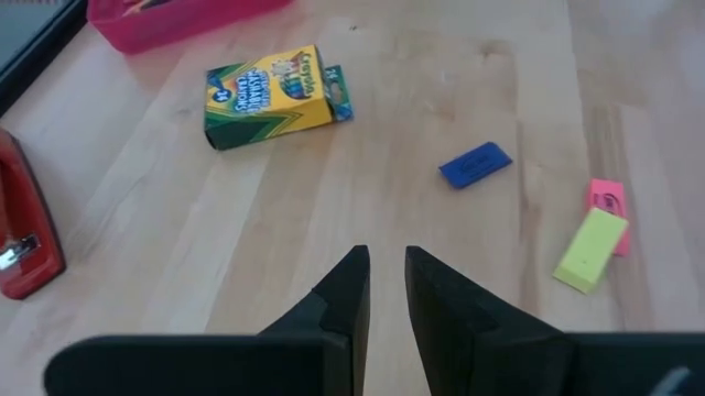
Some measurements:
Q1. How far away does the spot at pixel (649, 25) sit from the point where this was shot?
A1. 304 millimetres

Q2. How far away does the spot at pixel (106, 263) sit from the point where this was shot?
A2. 252 millimetres

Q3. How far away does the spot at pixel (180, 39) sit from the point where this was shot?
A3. 383 millimetres

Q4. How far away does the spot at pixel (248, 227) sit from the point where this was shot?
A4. 253 millimetres

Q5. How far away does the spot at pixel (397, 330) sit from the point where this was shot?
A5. 205 millimetres

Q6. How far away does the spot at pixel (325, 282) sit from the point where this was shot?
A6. 80 millimetres

